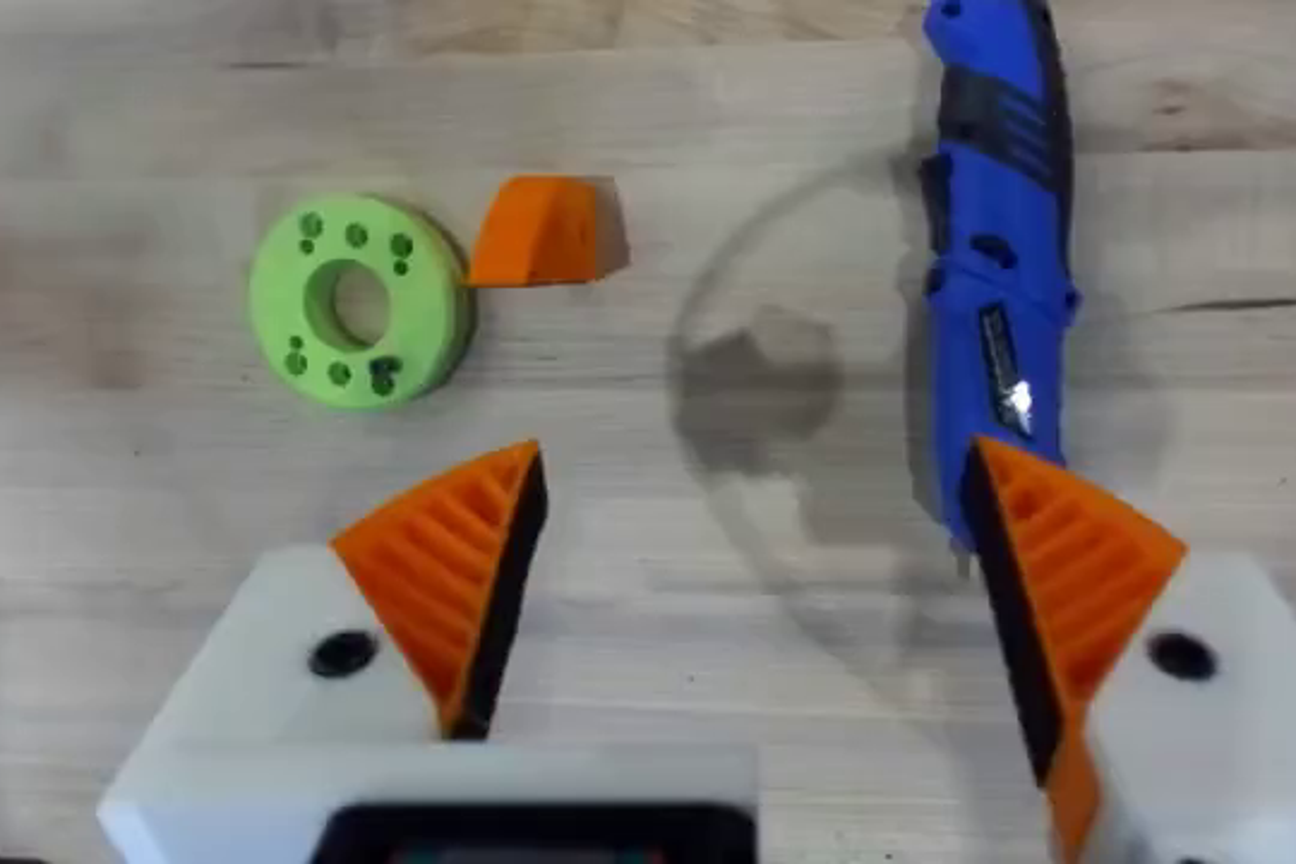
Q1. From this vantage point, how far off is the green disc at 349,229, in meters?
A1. 0.355 m

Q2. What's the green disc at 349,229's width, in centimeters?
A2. 9.1 cm

